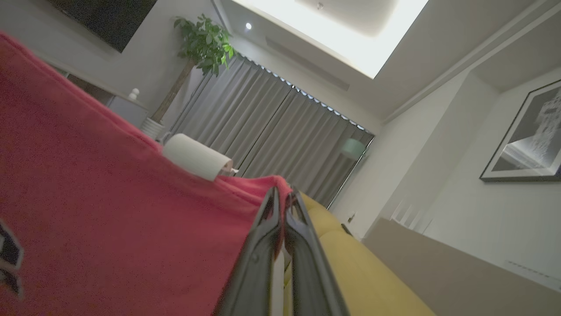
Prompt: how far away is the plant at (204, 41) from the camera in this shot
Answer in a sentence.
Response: Looking through the camera, the plant at (204, 41) is about 2.70 m away.

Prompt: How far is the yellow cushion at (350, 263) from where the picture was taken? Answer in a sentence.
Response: From where the picture was taken, the yellow cushion at (350, 263) is about 0.76 m away.

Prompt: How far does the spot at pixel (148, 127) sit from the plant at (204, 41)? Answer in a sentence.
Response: Going straight from the plant at (204, 41) to the spot at pixel (148, 127) covers 1.31 m.

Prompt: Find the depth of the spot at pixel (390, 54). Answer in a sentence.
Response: Measured from the camera, the spot at pixel (390, 54) is 2.10 m away.

